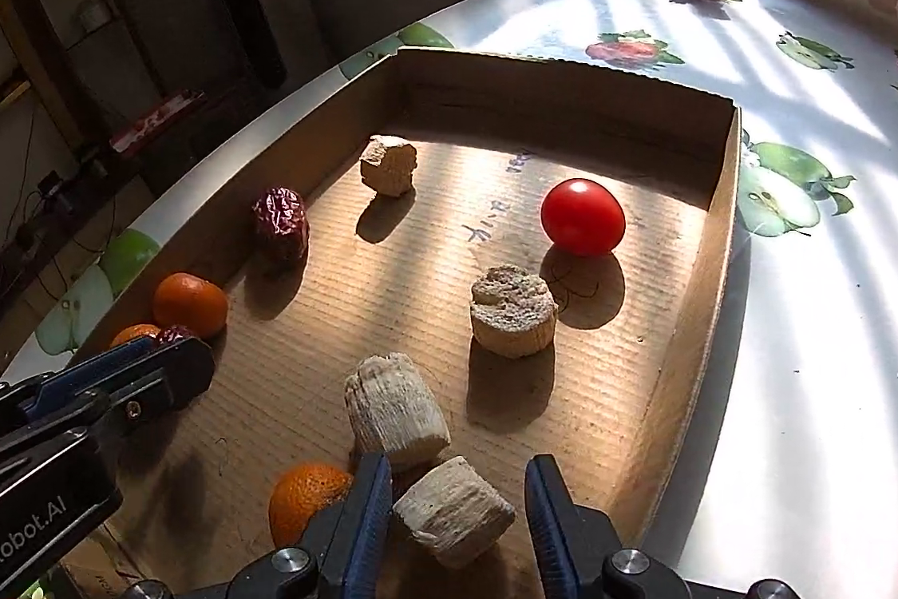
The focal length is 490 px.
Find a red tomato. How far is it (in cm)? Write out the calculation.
Pixel: (583, 219)
Edge pixels: (552, 188), (613, 249)
Apparent size = sqrt((613 - 552)**2 + (249 - 188)**2) = 86 px
Physical size ~ 3.2 cm
Distance from the camera = focal length * physical size / apparent size = 490 * 3.2 / 86 = 18.2 cm
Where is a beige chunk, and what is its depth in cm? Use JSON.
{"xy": [454, 514], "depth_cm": 11.6}
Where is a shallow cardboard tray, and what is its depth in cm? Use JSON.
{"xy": [499, 128], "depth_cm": 24.7}
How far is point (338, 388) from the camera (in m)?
0.170
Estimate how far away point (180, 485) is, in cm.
15.8
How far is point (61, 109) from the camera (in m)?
1.187
